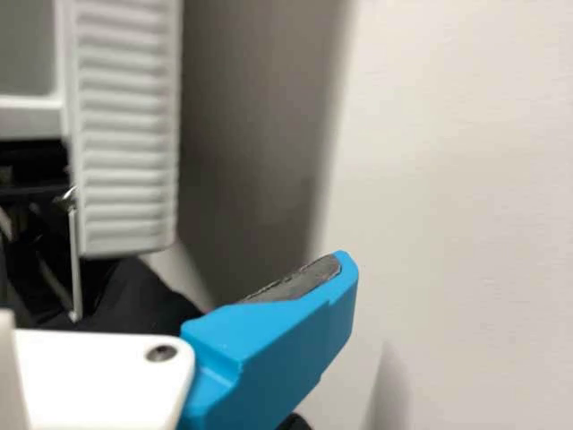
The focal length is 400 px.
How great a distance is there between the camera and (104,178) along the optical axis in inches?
6.55

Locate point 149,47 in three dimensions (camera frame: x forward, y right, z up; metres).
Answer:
(0.157, -0.053, 0.064)

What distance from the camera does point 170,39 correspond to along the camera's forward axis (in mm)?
161

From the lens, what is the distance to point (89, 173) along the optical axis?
16.4 cm

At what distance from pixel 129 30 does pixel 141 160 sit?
5.0 centimetres

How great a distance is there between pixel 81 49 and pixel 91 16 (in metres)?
0.012

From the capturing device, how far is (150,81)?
0.161 metres

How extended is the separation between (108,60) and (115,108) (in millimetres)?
18

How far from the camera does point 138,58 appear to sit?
15.7 cm

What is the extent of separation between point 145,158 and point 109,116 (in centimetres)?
2.1

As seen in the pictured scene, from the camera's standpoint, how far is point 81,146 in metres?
0.160

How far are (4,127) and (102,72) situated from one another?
269mm

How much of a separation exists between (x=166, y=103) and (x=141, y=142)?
0.064 ft

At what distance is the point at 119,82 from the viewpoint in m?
0.158

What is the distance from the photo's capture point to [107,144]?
16.3cm

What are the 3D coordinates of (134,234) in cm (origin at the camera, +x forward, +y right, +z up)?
(17.7, -6.6, -0.9)

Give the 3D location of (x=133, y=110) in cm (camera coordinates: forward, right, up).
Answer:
(16.2, -6.1, 4.2)

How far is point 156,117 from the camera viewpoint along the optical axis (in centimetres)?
16.6
